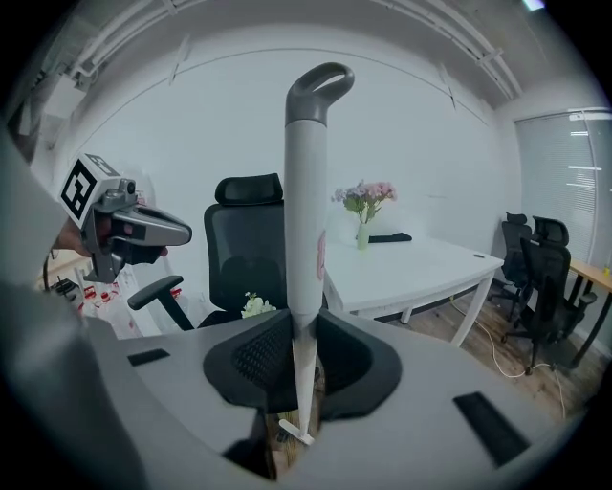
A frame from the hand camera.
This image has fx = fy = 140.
* **the spot at [352, 144] distance from lens:** 0.743 m
* **the spot at [209, 163] distance from lens:** 0.692 m
* **the spot at [247, 282] distance from lens:** 0.662 m
* **the spot at [360, 194] distance from lens:** 0.588 m
